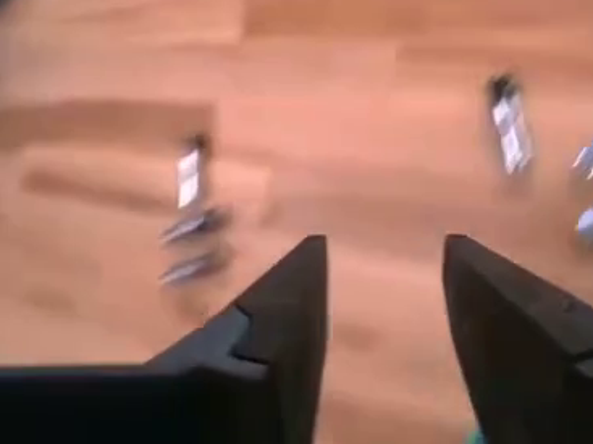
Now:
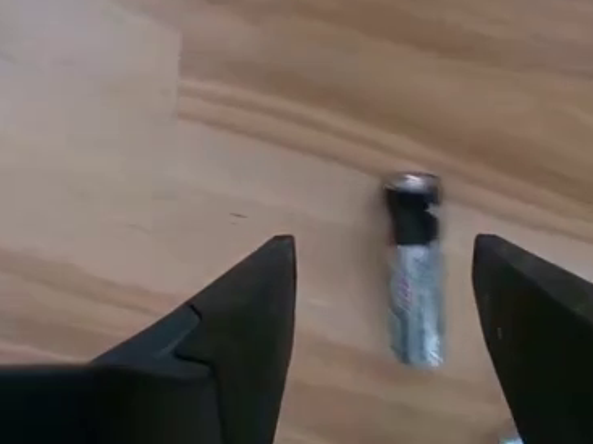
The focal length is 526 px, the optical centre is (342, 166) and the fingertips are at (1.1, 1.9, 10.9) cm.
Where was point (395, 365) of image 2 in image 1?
[505, 181]
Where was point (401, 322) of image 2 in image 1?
[502, 152]
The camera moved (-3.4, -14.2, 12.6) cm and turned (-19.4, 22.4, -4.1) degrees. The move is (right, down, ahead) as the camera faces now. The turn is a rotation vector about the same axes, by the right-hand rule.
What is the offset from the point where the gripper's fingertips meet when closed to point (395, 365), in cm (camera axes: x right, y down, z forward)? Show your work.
Match in image 1: (505, 181)
Lens distortion: small
With the camera's turn undone = (505, 181) rotated by (19.4, -22.4, 4.1) degrees = (300, 3)
Parallax in y = 3 − 365 = -362 px
Pixels from centre = 3 − 166 = -163 px
Depth = (focal length × move down − pixels from centre × move ahead) / parallax = (526 × (-14.2) − (-163) × 12.6) / (-362) = (-7469.2 − (-2053.8)) / (-362) = -5415.4 / (-362) = 15.0 cm
Right of the camera = (x − centre x) × depth / focal length = (395 − 342) × 15.0 / 526 = 1.5 cm
Down from the camera = (y − centre y) × depth / focal length = (365 − 166) × 15.0 / 526 = 5.7 cm
Offset = (right, down, depth) − fingertips = (1.5, 5.7, 15.0) − (1.1, 1.9, 10.9) = (0.4, 3.8, 4.1) cm
Would the fingertips close on that exact spot? no
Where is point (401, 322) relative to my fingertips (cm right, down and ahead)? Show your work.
Match in image 1: (502, 152)
Lens distortion: small
With the camera's turn undone = (502, 152) rotated by (19.4, -22.4, 4.1) degrees = (300, -28)
Parallax in y = -28 − 322 = -350 px
Pixels from centre = -28 − 166 = -194 px
Depth = (focal length × move down − pixels from centre × move ahead) / parallax = (526 × (-14.2) − (-194) × 12.6) / (-350) = (-7469.2 − (-2444.4)) / (-350) = -5024.8 / (-350) = 14.4 cm
Right of the camera = (x − centre x) × depth / focal length = (401 − 342) × 14.4 / 526 = 1.6 cm
Down from the camera = (y − centre y) × depth / focal length = (322 − 166) × 14.4 / 526 = 4.3 cm
Offset = (right, down, depth) − fingertips = (1.6, 4.3, 14.4) − (1.1, 1.9, 10.9) = (0.5, 2.4, 3.5) cm
Would the fingertips close on that exact spot? no
